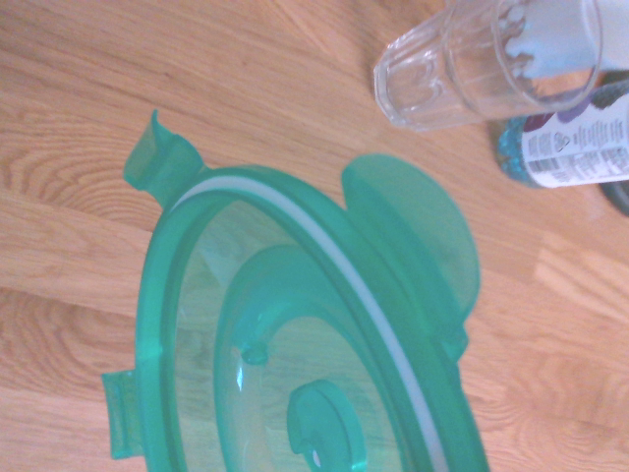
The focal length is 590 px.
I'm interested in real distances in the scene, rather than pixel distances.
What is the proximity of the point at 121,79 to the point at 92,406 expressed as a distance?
192 millimetres

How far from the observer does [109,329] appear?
352 millimetres

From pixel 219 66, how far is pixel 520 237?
280mm

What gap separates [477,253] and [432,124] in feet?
0.368

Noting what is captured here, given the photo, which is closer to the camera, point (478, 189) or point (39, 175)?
point (39, 175)

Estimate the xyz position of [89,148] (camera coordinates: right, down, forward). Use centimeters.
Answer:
(-13.1, -4.8, 34.9)

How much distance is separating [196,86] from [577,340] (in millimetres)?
391

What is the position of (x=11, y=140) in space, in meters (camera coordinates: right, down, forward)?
(-0.168, -0.050, 0.332)

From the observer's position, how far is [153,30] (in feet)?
1.196

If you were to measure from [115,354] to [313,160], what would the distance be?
0.177 metres

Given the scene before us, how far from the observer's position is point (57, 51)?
0.342m

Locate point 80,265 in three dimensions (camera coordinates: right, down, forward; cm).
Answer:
(-13.6, 2.0, 34.6)

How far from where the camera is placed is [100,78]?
13.85 inches

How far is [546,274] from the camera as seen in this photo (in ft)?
1.676

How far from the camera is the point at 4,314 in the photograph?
1.078ft

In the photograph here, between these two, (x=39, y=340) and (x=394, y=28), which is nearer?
(x=39, y=340)

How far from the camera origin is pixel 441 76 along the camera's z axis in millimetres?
393

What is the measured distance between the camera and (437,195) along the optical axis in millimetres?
456

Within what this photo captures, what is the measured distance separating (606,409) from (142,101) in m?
0.483

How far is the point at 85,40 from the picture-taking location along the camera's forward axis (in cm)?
34.8

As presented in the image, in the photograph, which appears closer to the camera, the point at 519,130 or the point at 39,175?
the point at 39,175
